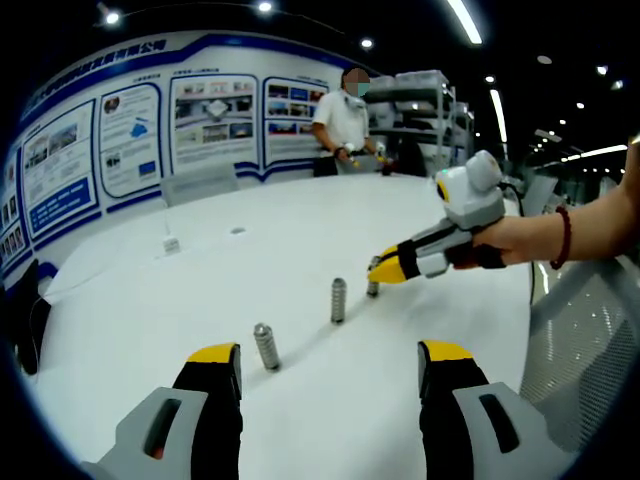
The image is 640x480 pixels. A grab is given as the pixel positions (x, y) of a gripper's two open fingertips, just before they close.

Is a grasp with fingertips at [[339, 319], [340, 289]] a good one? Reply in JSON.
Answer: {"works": true}

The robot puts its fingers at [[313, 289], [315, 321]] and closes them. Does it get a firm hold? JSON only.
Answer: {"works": false, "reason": "misses"}

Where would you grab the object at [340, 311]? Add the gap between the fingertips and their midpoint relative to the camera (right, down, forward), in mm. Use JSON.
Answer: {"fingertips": [[317, 303], [360, 303]], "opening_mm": 47, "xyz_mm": [15, 65, 227]}

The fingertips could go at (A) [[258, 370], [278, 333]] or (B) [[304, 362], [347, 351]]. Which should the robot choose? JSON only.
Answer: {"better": "A", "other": "misses"}

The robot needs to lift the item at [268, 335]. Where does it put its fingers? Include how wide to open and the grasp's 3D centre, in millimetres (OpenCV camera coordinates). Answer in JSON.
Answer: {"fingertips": [[248, 355], [288, 345]], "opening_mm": 39, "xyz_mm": [-51, 94, 167]}

